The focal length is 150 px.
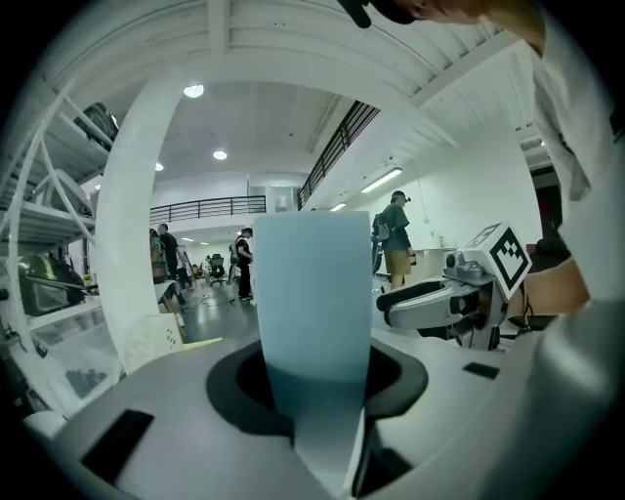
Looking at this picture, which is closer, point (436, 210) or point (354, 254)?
point (354, 254)

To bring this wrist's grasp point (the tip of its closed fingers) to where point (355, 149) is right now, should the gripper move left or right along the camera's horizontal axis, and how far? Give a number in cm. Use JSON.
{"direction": "right", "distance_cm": 75.3}

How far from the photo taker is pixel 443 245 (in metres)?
2.139

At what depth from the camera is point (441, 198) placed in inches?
81.09

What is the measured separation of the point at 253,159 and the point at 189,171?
2.963 m

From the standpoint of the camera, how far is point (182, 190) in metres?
4.950

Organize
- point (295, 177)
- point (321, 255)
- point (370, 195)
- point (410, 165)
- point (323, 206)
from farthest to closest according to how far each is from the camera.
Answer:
point (295, 177)
point (323, 206)
point (370, 195)
point (410, 165)
point (321, 255)

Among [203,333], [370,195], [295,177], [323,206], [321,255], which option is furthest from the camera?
[295,177]

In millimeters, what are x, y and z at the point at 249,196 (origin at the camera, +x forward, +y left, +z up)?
(5942, 2874, 2404)

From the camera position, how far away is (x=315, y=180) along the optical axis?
15.209ft

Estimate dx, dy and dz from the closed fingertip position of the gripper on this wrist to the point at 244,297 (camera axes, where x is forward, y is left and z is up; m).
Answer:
(2.747, 1.488, -0.915)

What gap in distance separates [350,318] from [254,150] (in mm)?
7595

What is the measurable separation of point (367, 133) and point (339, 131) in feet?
4.384

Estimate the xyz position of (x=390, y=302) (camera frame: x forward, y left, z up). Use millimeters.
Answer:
(193, -108, -73)

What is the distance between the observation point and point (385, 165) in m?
2.700

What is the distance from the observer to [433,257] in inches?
81.80

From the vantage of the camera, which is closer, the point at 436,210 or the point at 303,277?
the point at 303,277

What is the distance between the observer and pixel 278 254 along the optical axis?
0.232 ft

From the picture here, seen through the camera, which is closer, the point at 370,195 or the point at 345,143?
the point at 345,143

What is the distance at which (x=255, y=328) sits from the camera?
171.8 centimetres

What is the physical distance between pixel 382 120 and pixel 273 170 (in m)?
5.554

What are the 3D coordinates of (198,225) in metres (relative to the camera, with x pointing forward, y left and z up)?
(5.275, 4.942, 1.123)

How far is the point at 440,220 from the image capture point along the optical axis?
2.149 m

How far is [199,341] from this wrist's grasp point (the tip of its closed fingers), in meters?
2.094

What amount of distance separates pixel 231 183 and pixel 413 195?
270.52 inches

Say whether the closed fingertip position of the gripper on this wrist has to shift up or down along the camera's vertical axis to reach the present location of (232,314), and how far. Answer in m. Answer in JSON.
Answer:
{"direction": "down", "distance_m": 0.997}
